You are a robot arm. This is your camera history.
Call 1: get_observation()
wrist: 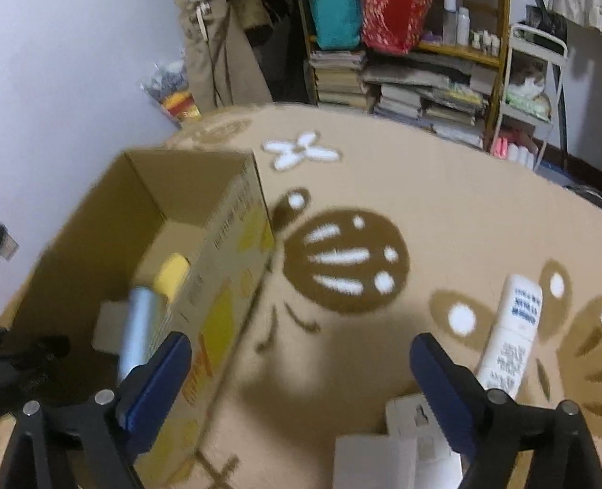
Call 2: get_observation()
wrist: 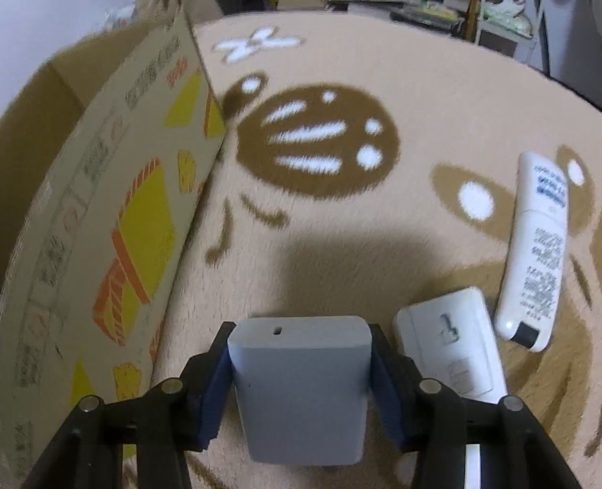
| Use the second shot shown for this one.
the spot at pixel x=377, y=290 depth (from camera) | 15.1 centimeters |
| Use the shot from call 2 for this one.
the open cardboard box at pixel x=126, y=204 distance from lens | 11.6 centimeters |
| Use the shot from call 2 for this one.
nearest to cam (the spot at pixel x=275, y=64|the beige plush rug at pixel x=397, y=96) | the beige plush rug at pixel x=397, y=96 |
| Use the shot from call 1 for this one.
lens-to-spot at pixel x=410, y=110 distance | 94.2 centimeters |
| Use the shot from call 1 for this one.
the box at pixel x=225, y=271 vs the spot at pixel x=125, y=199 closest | the box at pixel x=225, y=271 |
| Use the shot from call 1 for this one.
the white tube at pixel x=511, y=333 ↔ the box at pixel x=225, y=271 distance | 22.6 centimeters |
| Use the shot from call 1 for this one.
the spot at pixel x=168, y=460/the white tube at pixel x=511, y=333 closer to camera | the spot at pixel x=168, y=460 |
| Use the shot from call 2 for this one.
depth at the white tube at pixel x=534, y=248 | 13.1 centimeters |
